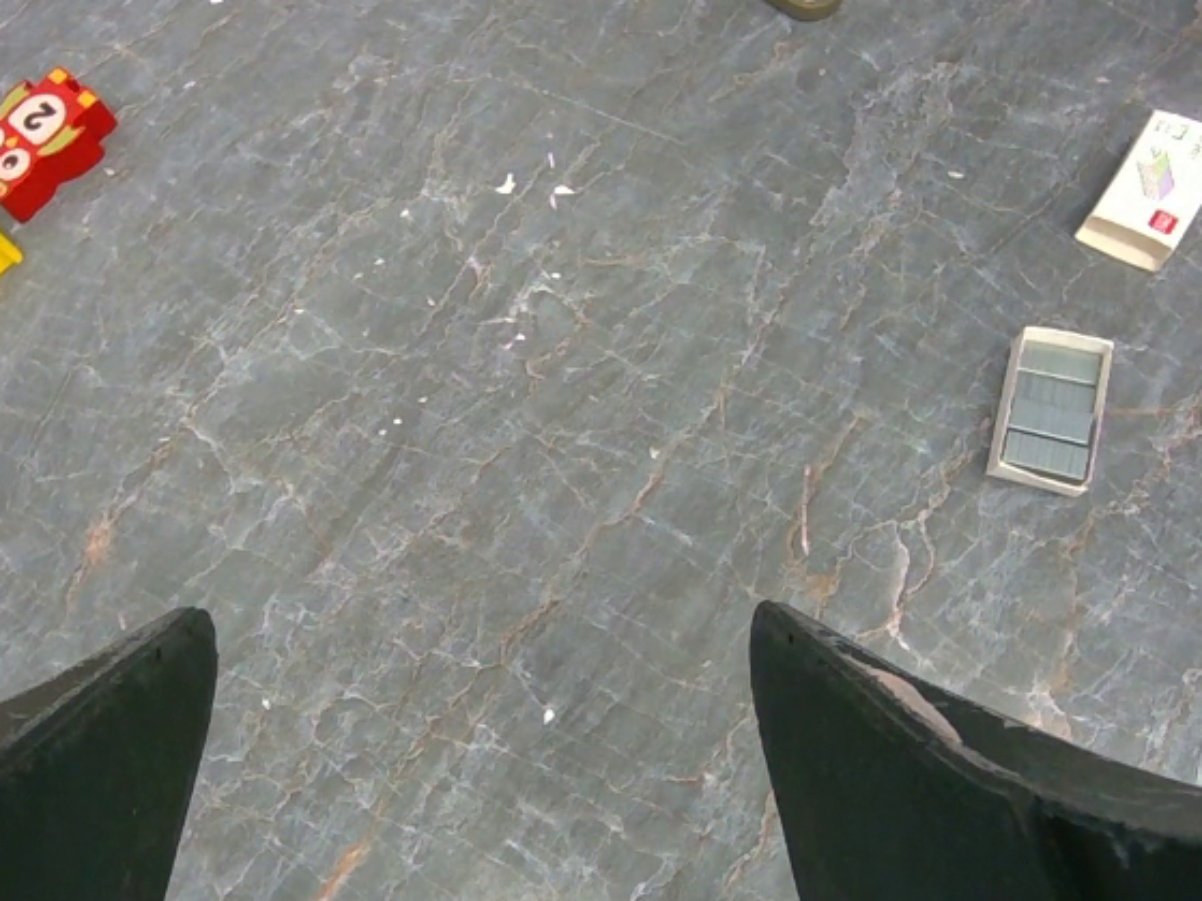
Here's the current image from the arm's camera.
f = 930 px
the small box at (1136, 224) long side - 56 millimeters.
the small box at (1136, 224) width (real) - 30 millimeters.
